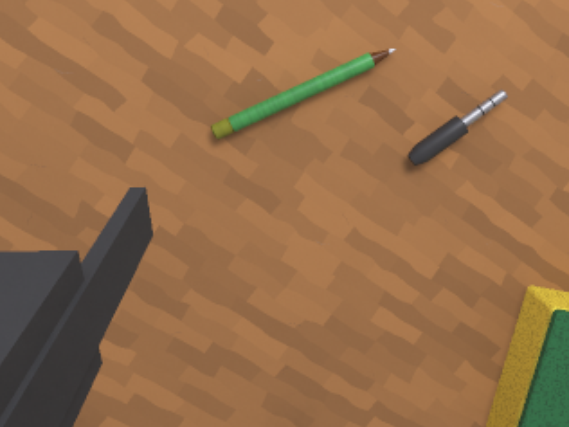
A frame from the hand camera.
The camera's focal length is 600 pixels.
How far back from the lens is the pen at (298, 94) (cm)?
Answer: 31.7 cm
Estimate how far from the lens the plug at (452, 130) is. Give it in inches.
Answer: 12.7 in
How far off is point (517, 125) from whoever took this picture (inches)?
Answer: 13.2 in
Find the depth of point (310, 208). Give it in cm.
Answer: 34.4 cm
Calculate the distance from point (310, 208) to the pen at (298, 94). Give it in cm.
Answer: 6.6 cm
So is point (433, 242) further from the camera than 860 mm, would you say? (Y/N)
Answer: N
